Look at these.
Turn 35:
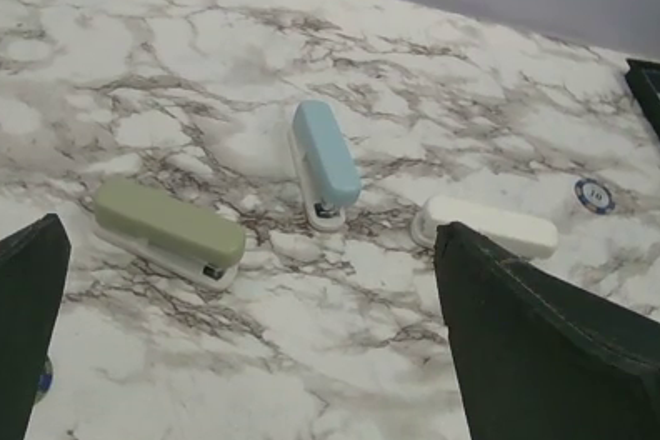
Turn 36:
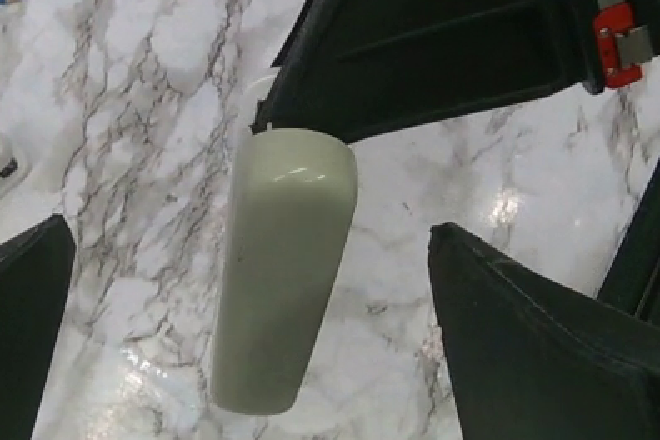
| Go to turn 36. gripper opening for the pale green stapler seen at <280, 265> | 3 centimeters |
